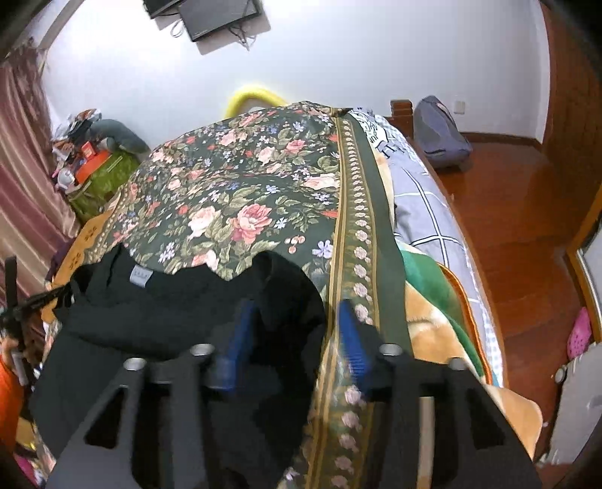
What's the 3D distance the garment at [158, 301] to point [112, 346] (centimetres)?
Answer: 6.9 cm.
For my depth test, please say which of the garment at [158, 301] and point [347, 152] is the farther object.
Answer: Point [347, 152].
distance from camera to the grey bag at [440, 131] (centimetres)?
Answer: 88.2 cm.
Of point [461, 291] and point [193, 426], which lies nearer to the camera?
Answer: Point [193, 426].
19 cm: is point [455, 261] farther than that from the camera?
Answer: Yes.
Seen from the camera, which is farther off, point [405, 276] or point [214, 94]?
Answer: Point [214, 94].
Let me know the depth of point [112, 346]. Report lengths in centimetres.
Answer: 15.5 cm.
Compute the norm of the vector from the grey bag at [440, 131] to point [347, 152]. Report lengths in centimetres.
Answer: 90.1 cm.
